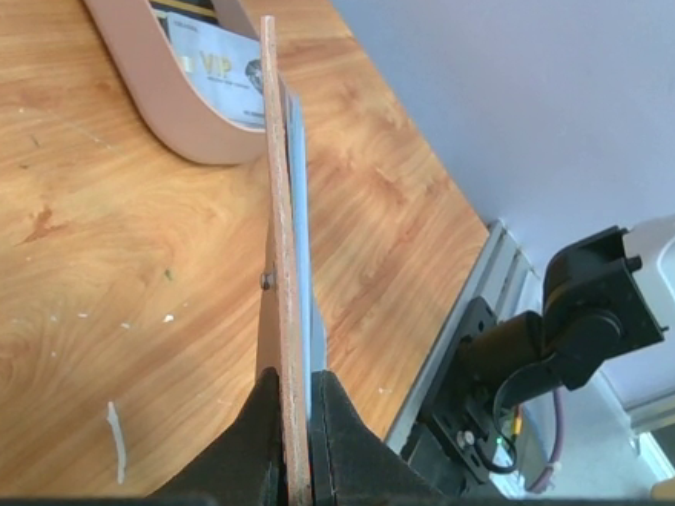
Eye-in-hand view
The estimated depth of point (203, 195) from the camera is 38 centimetres.
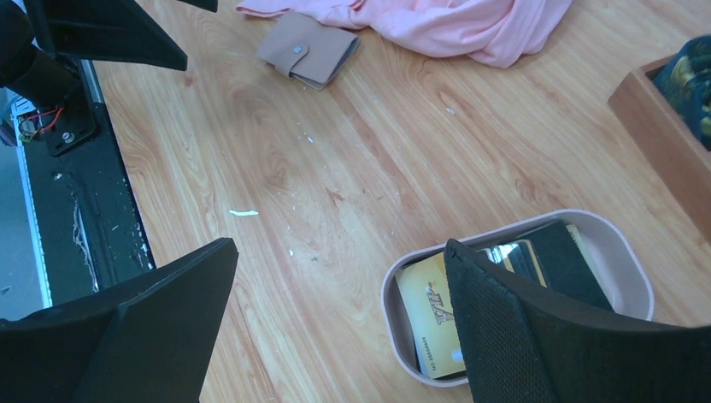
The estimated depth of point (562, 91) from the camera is 37 centimetres.
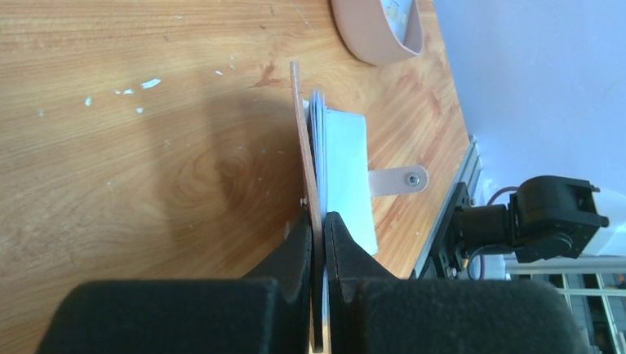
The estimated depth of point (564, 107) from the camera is 61 centimetres.
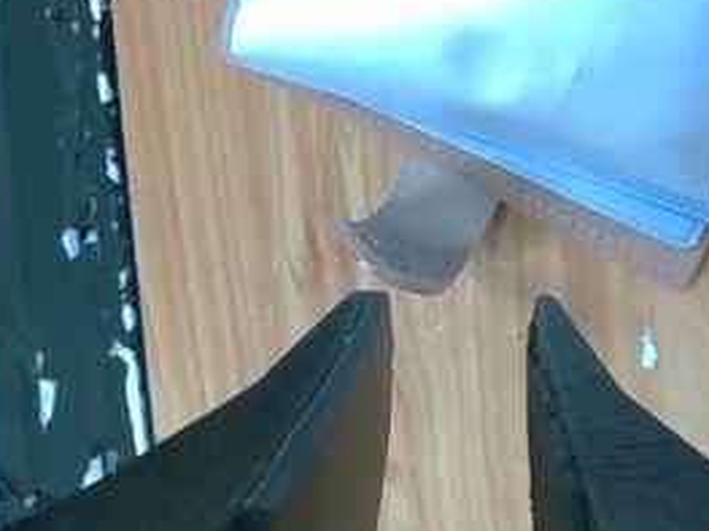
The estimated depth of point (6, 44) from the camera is 32 centimetres.
